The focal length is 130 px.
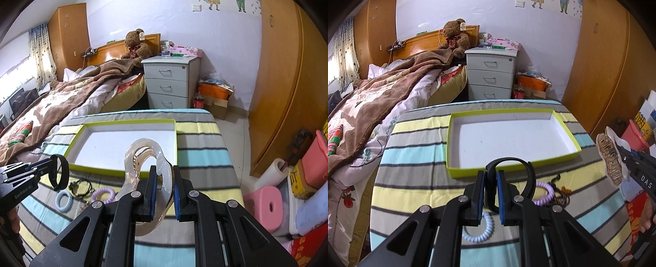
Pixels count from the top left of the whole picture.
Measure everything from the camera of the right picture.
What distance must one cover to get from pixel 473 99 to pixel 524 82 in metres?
0.52

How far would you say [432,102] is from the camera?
69.0 cm

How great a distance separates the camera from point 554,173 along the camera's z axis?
0.738ft

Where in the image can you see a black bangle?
(530,175)

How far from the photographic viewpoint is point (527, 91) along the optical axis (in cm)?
111.9

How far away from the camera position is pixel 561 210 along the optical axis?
6.3 cm

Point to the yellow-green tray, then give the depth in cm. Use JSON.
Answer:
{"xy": [565, 129], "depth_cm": 27.7}

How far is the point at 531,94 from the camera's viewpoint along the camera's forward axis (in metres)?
1.12

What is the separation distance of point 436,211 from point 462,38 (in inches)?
47.70

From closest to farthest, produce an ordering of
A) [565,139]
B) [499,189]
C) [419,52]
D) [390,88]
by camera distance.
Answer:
[499,189]
[565,139]
[390,88]
[419,52]

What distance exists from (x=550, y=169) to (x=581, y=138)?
17.0 cm

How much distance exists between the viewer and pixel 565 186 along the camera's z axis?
0.20m

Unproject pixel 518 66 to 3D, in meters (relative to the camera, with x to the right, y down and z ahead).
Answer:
(0.310, -0.817, 1.175)

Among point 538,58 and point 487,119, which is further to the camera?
point 538,58

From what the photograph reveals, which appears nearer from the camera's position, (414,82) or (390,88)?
(414,82)

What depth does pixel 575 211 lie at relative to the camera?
0.17 m

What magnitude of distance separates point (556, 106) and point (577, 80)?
2.808 ft

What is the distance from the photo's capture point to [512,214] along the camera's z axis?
6.9 centimetres

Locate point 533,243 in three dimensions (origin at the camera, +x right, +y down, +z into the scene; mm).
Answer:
(20, 48, 42)
